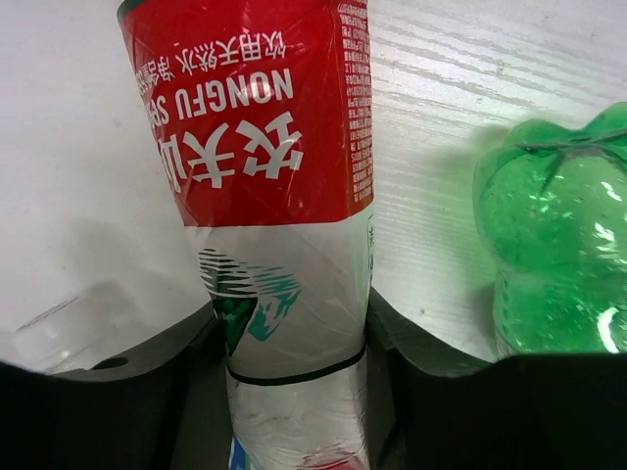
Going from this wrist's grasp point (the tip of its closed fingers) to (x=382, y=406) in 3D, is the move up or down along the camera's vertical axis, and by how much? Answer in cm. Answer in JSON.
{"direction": "down", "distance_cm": 1.8}

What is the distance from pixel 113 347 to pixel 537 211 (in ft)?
0.626

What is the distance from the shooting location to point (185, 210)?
92 mm

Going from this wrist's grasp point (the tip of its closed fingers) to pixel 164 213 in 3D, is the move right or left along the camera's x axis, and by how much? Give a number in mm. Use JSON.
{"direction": "left", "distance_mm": 61}

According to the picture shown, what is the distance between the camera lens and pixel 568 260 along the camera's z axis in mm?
108

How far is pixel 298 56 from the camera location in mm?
77

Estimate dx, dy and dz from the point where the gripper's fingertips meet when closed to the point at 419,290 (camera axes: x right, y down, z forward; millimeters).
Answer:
(51, 4, 21)

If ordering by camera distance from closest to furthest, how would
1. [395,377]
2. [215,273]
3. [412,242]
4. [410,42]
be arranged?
[395,377] → [215,273] → [410,42] → [412,242]

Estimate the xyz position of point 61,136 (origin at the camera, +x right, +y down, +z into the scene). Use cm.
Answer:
(-10.7, -4.3, 16.1)

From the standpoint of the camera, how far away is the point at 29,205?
171 mm

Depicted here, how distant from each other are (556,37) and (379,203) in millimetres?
87

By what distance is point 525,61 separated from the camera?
141 millimetres

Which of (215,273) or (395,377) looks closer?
(395,377)

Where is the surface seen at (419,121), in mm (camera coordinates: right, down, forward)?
(40, -45, 150)

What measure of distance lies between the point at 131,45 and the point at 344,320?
0.268 ft

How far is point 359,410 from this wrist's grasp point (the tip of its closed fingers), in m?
0.052

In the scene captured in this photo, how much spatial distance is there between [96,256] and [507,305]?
0.172 meters

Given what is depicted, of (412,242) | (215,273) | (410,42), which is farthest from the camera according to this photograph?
(412,242)

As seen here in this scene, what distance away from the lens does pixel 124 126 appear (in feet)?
0.519

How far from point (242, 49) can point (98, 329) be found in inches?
6.51

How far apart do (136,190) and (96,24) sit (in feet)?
0.213

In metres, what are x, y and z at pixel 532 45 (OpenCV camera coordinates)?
(0.079, -0.070, 0.140)

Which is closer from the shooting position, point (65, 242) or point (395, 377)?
point (395, 377)

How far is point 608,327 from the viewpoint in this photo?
10.9cm

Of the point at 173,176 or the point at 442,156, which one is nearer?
the point at 173,176

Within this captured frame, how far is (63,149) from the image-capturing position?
163 mm

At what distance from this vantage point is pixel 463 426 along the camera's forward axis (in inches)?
1.86
